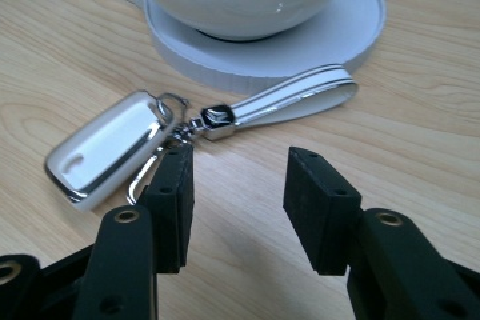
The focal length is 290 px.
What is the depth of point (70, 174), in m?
0.130
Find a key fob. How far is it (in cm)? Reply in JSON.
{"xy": [102, 154], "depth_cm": 13.5}
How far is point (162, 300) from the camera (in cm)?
12.1
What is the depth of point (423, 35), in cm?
20.5
